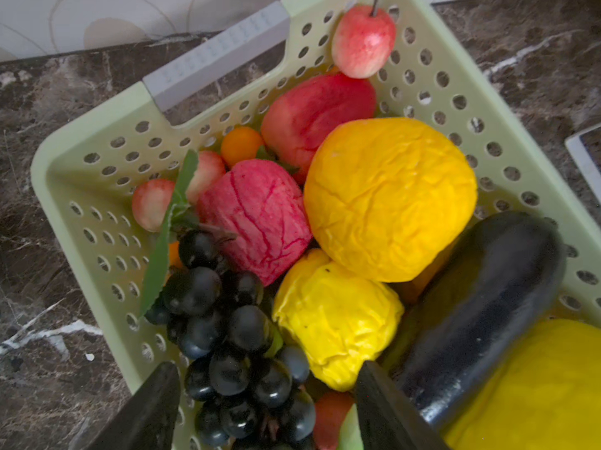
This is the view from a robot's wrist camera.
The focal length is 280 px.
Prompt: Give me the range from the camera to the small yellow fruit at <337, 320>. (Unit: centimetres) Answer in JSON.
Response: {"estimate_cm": 14.2}

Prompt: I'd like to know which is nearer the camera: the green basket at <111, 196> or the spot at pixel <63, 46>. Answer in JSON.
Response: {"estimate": "green basket at <111, 196>"}

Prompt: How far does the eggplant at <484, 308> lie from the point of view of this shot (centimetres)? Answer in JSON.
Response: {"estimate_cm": 13.5}

